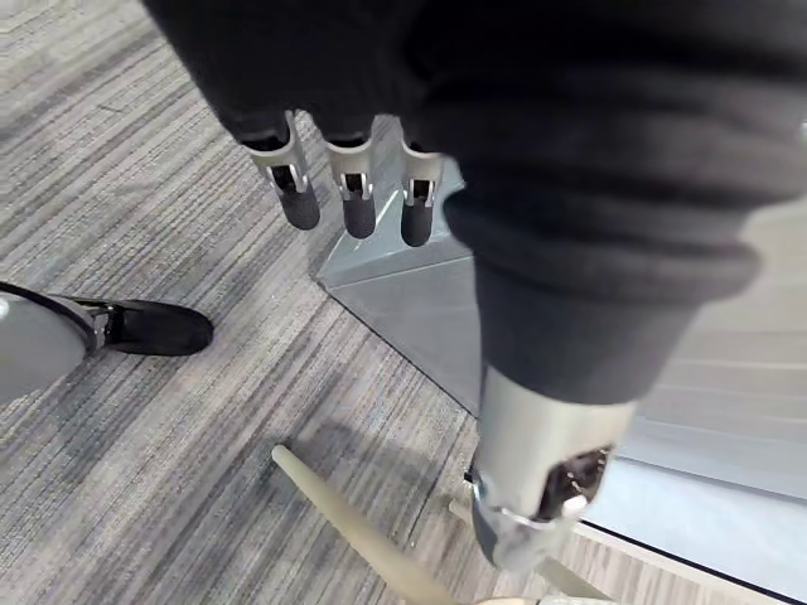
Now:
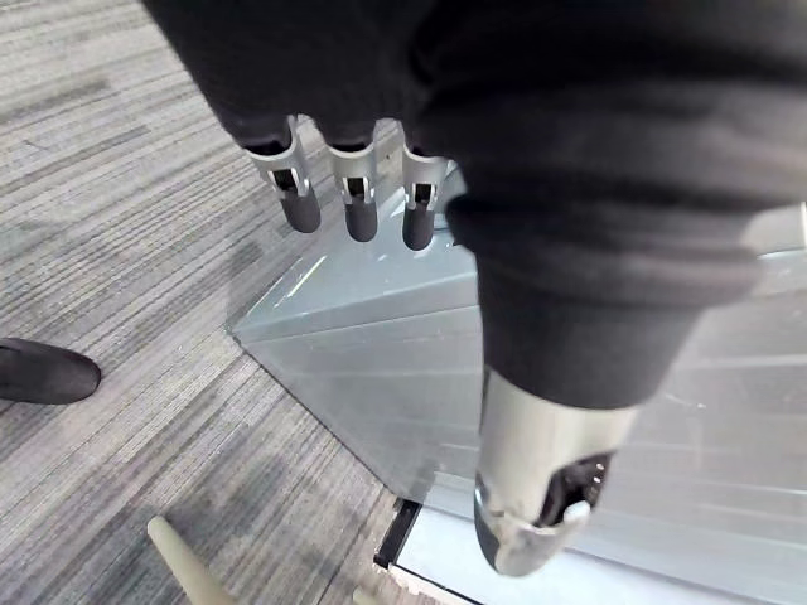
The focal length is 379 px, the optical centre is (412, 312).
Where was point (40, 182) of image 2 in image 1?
[122, 146]
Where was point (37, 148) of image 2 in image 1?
[111, 111]
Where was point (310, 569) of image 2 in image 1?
[410, 485]
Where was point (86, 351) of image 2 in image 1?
[195, 305]
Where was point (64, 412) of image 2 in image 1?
[188, 361]
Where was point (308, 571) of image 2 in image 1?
[408, 487]
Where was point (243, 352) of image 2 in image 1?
[328, 296]
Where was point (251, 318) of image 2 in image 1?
[334, 262]
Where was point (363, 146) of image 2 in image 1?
on the gripper
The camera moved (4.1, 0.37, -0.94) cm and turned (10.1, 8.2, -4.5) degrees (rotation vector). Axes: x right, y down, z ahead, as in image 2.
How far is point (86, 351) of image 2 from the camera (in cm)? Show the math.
In image 1: (195, 305)
Lens distortion: small
Corrected for the turn = (195, 305) rotated by (-10.1, -8.2, 4.5) degrees = (112, 354)
Parallax in x = 112 - 86 = 26 px
Pixels from centre = 112 - 412 = -300 px
Depth = (focal length * move right - pixels from centre * move ahead) / parallax = (379 * 4.1 - (-300) * (-0.94)) / 26 = (1553.9 - 282) / 26 = 1271.9 / 26 = 48.9 cm
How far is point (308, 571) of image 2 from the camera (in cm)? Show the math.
In image 1: (408, 487)
Lens distortion: small
Corrected for the turn = (408, 487) rotated by (-10.1, -8.2, 4.5) degrees = (331, 577)
Parallax in x = 331 - 308 = 23 px
Pixels from centre = 331 - 412 = -81 px
Depth = (focal length * move right - pixels from centre * move ahead) / parallax = (379 * 4.1 - (-81) * (-0.94)) / 23 = (1553.9 - 76.14) / 23 = 1477.76 / 23 = 64.3 cm
